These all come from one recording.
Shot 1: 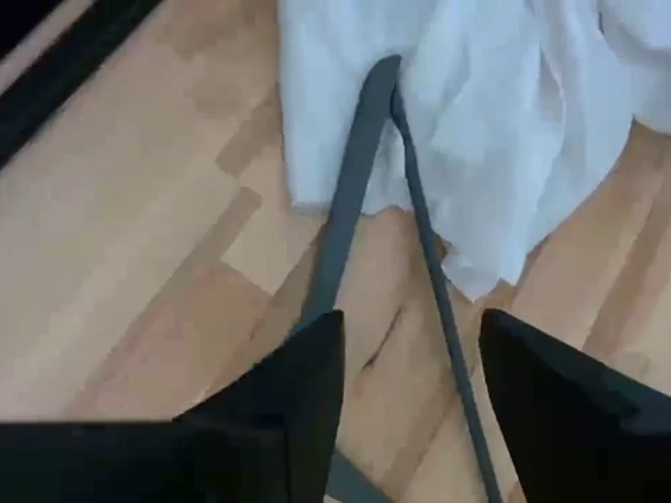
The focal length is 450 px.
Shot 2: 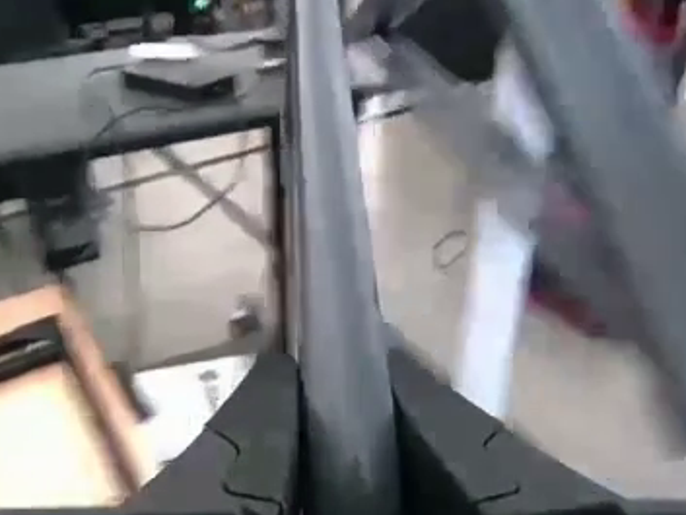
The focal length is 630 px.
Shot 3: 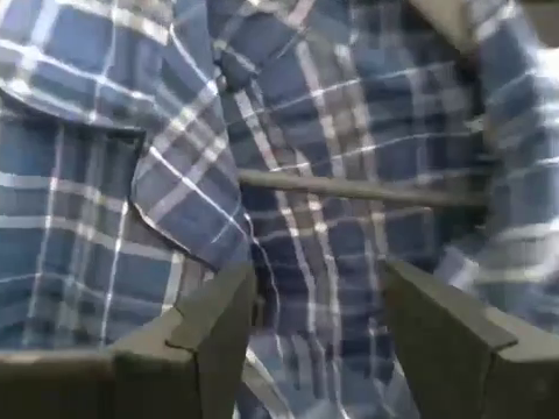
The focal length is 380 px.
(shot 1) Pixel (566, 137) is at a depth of 13 in.
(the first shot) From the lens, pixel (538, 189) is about 13 in away.
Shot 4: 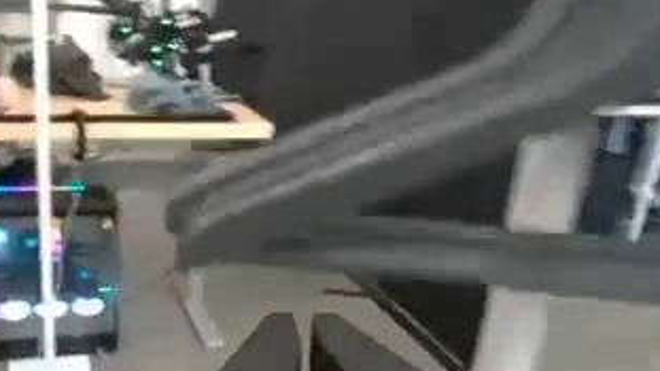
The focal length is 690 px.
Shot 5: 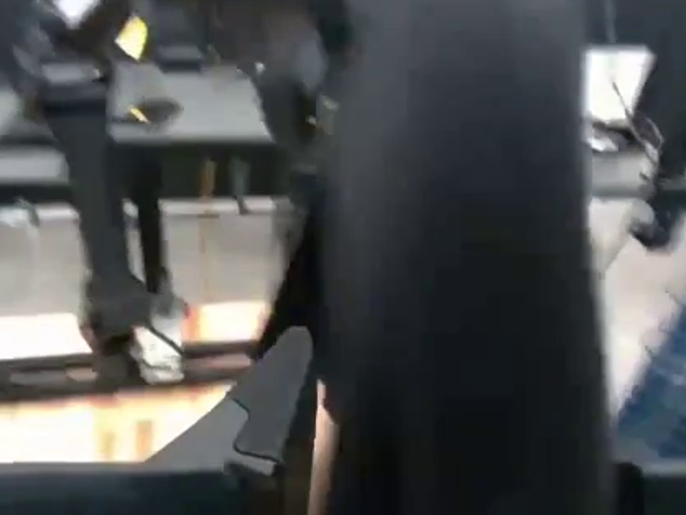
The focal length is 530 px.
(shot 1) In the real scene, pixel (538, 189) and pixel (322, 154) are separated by 6 in, point to point.
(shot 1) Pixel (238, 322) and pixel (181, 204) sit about 3 in from each other.
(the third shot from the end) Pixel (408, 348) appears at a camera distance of 3 in.
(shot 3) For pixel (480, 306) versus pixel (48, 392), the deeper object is pixel (480, 306).
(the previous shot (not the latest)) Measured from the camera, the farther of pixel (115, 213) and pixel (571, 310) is pixel (571, 310).
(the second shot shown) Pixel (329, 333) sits 3 in from the camera.
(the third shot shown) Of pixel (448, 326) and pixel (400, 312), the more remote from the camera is pixel (400, 312).
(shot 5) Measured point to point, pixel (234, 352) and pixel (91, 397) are 8 in apart.
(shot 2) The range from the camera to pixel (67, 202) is 87 in.
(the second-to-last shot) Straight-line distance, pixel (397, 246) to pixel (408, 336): 86 in.
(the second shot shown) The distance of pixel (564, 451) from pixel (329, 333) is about 66 in.
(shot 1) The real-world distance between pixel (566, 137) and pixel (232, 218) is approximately 10 in.
